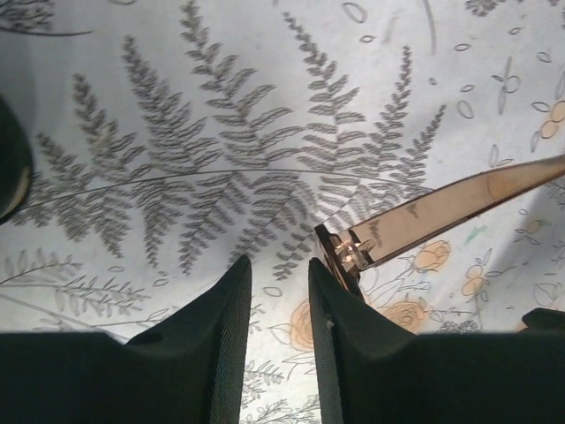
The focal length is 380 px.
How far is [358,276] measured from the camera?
16.8cm

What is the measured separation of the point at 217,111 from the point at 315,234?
0.062 meters

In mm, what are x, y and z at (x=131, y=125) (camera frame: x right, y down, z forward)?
(-47, -26, 117)

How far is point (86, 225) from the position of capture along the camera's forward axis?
0.128 meters

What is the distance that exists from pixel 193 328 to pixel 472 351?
0.061 metres

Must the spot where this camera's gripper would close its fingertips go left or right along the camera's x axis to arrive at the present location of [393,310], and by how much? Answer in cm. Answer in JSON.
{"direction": "right", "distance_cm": 5.6}

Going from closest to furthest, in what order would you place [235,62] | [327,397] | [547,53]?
[327,397] < [235,62] < [547,53]

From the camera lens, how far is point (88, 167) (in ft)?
0.391

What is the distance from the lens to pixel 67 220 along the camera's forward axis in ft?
0.411

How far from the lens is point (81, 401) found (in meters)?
0.033

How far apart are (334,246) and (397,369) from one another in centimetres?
11.3

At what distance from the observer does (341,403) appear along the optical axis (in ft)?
0.229

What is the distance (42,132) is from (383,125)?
4.39 inches

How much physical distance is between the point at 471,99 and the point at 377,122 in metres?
0.040

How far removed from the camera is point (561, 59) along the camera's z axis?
146 millimetres

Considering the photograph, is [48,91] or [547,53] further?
[547,53]

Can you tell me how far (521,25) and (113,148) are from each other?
0.148 metres

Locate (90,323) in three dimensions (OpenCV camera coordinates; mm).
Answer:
(-74, 43, 146)

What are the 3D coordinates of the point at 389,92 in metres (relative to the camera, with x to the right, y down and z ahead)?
(0.038, -0.042, 0.134)

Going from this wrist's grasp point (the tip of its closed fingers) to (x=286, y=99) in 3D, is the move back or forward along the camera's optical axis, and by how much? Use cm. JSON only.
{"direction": "back", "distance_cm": 2.3}

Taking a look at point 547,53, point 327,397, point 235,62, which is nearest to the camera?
point 327,397

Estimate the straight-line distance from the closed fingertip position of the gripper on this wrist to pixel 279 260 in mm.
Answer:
6

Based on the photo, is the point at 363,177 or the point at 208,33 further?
the point at 363,177

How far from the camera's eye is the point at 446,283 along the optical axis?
189 millimetres

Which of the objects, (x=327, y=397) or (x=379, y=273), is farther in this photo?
(x=379, y=273)

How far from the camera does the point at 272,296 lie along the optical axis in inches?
6.43

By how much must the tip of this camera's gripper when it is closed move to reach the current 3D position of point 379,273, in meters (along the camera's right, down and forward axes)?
(0.045, 0.008, 0.025)
